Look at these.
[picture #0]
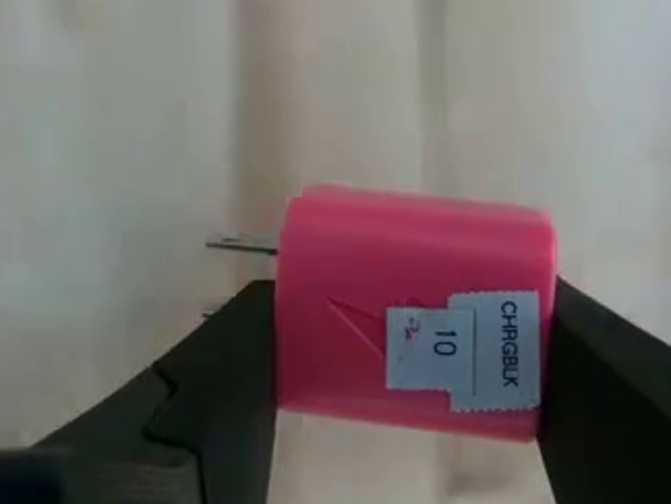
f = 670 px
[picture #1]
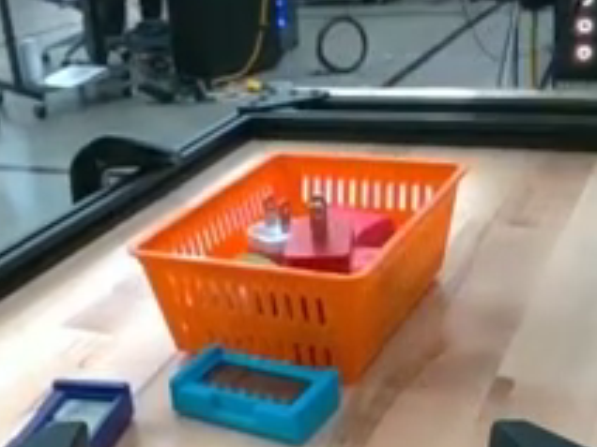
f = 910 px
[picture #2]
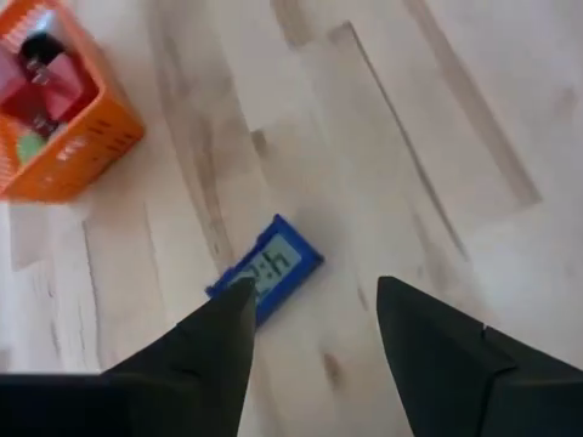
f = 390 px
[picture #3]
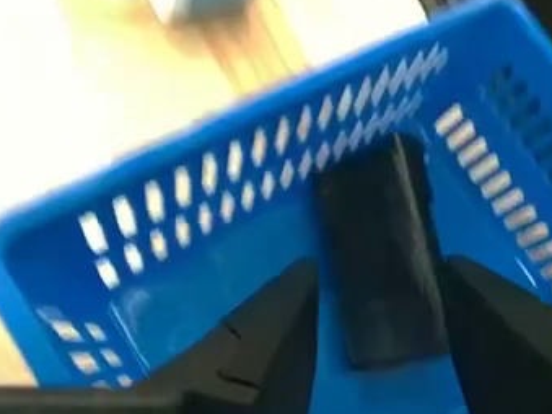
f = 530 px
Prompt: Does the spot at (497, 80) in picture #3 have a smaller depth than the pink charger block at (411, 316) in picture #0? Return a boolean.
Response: false

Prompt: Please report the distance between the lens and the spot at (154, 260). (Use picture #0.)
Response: 0.152 m

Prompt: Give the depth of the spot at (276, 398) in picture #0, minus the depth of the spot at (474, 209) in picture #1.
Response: -0.489 m

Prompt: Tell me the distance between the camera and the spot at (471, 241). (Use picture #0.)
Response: 0.099 m

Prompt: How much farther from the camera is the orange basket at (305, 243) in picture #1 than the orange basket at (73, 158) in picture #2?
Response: 0.174 m

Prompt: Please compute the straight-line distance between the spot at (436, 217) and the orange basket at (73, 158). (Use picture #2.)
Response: 0.231 m

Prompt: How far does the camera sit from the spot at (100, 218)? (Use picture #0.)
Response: 0.150 m

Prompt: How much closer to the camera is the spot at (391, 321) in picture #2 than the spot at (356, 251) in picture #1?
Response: 0.356 m

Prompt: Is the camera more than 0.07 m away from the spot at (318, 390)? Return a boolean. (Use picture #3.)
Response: true

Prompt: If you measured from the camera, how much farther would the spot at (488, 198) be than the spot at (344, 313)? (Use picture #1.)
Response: 0.227 m

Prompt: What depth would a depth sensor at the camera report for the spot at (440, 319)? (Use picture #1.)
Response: 0.446 m

